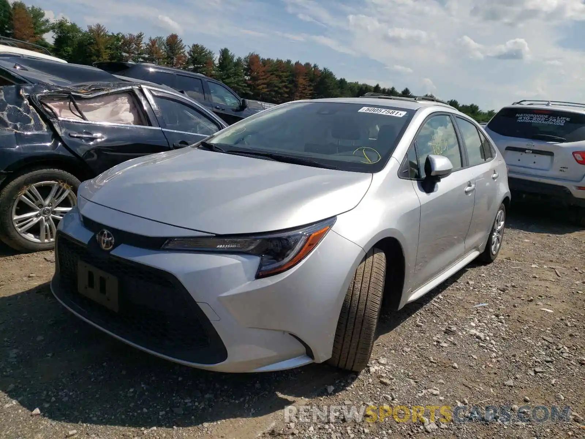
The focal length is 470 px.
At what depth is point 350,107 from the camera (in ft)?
11.9

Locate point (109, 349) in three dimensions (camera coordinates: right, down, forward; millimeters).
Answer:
(-1042, 742, 2703)

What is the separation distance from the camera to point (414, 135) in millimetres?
3207

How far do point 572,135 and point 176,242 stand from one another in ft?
21.5

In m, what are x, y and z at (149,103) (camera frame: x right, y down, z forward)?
(-1.45, -1.18, 4.83)

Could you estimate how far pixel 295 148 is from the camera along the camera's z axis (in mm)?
3213

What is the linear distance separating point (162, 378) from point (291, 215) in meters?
1.12

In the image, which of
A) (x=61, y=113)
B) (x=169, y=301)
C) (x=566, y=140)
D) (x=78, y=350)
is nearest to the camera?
(x=169, y=301)

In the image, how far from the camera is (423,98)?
4.24 metres

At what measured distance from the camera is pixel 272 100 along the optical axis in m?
62.2

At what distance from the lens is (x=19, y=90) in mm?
3973

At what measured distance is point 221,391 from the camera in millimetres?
2449

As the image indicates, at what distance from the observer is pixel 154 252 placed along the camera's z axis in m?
2.16

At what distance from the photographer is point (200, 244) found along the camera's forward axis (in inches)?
84.6

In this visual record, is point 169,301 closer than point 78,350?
Yes

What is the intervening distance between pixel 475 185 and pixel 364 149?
135cm

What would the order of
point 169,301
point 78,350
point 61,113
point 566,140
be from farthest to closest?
1. point 566,140
2. point 61,113
3. point 78,350
4. point 169,301

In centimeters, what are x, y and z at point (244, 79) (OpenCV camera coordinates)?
(-585, -1710, 5819)

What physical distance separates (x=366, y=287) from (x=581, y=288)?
317 cm

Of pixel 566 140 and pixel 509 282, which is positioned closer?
pixel 509 282

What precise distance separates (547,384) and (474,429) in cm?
77

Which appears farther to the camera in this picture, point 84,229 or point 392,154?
point 392,154

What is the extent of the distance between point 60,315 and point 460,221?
9.52 feet
